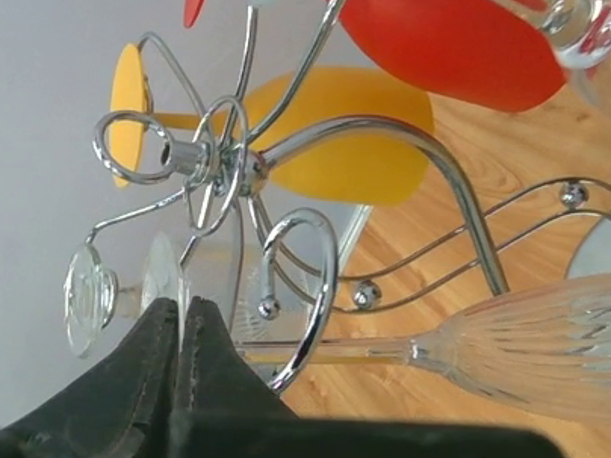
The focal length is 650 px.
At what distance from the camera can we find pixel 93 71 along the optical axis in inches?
23.68

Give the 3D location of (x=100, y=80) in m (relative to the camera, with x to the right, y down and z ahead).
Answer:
(-0.199, -0.144, 0.608)

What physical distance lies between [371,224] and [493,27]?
408 mm

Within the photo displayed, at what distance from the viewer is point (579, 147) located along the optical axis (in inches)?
20.16

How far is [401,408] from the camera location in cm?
59.9

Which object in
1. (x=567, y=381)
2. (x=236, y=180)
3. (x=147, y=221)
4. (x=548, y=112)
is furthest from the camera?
(x=147, y=221)

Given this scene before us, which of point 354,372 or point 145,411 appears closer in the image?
point 145,411

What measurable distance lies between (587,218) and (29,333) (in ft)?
1.84

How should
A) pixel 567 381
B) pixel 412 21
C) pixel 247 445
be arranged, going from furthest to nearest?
1. pixel 412 21
2. pixel 567 381
3. pixel 247 445

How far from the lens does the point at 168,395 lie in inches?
3.66

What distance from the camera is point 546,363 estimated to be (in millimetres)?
188

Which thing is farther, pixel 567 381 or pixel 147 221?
pixel 147 221

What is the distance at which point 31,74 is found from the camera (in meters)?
0.58

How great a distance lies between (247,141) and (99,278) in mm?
115

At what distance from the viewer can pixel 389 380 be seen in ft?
2.03

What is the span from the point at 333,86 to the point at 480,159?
0.27 meters

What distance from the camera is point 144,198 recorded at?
68.2cm

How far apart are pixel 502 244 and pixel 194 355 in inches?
18.72

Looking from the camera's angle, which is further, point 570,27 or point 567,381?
point 570,27

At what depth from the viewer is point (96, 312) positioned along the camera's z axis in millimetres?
299

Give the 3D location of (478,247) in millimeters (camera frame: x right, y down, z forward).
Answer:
(82, 9, 332)

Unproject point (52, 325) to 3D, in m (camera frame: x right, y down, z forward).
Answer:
(-0.289, 0.111, 0.705)

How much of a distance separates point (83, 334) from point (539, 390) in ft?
0.68
